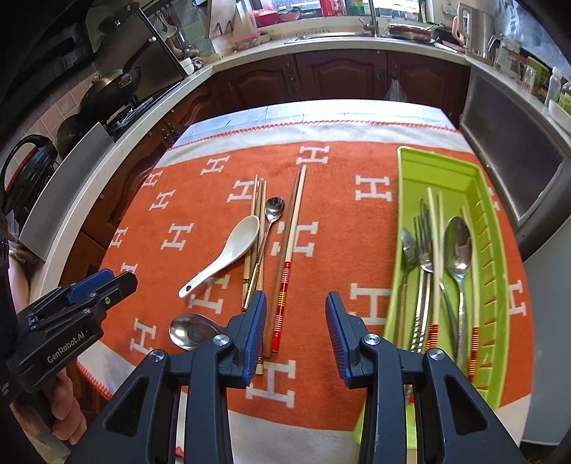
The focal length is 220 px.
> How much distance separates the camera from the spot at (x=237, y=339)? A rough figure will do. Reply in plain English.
The distance from the camera to the spot at (x=237, y=339) comes out to 0.08 meters.
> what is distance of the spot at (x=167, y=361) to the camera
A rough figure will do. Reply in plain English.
Relative to the camera, the spot at (x=167, y=361) sits at a depth of 0.06 meters.
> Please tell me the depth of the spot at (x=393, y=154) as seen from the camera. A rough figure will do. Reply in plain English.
The depth of the spot at (x=393, y=154) is 0.29 meters.
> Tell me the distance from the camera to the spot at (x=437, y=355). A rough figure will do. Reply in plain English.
The spot at (x=437, y=355) is at a depth of 0.06 meters.
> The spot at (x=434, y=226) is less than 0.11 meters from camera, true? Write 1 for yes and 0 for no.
0
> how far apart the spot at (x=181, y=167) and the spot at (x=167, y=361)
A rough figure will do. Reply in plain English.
The estimated distance from the spot at (x=167, y=361) to the spot at (x=181, y=167) is 0.42 meters.
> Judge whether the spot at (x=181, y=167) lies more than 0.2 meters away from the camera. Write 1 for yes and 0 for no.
1
